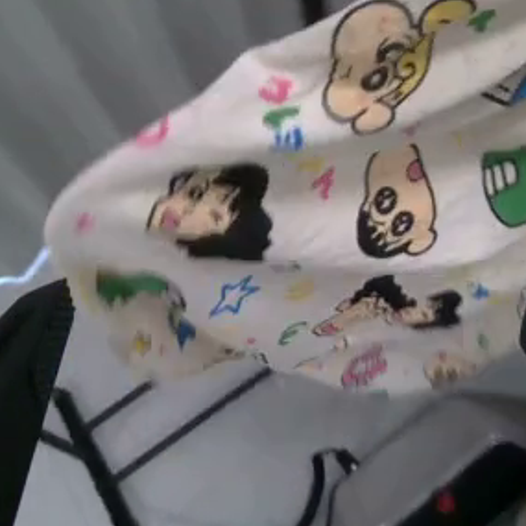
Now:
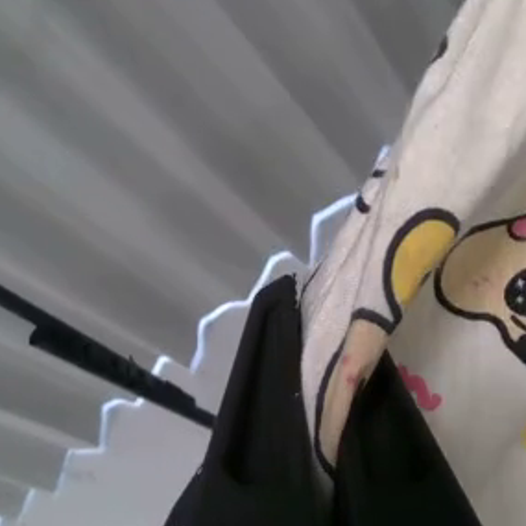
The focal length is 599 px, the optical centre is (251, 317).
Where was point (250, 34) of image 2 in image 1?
[55, 17]
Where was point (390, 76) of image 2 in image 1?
[187, 87]
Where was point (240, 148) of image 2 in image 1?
[33, 126]
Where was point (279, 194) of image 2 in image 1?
[68, 178]
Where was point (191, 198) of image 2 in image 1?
out of view
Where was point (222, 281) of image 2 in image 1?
out of view
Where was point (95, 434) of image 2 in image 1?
out of view
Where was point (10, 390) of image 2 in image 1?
out of view
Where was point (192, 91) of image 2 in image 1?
out of view
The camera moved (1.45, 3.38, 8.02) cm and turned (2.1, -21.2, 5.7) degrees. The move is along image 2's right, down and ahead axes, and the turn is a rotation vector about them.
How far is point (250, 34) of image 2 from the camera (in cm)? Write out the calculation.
Same point in image 1: (55, 17)
Lens distortion: small
With the camera's turn undone = (55, 17) rotated by (-2.1, 21.2, -5.7) degrees = (259, 68)
Shift in y = 68 − 34 = 34 px
Pixels from centre = 68 − 317 = -249 px
Depth = (focal length × move down − pixels from centre × move ahead) / shift = (599 × 3.38 − (-249) × 8.02) / 34 = (2024.62 − (-1996.98)) / 34 = 4021.6 / 34 = 118.3 cm
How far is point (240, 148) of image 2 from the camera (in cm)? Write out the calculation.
Same point in image 1: (33, 126)
Lens distortion: small
With the camera's turn undone = (33, 126) rotated by (-2.1, 21.2, -5.7) degrees = (249, 172)
Shift in y = 172 − 148 = 24 px
Pixels from centre = 172 − 317 = -145 px
Depth = (focal length × move down − pixels from centre × move ahead) / shift = (599 × 3.38 − (-145) × 8.02) / 24 = (2024.62 − (-1162.9)) / 24 = 3187.52 / 24 = 132.8 cm
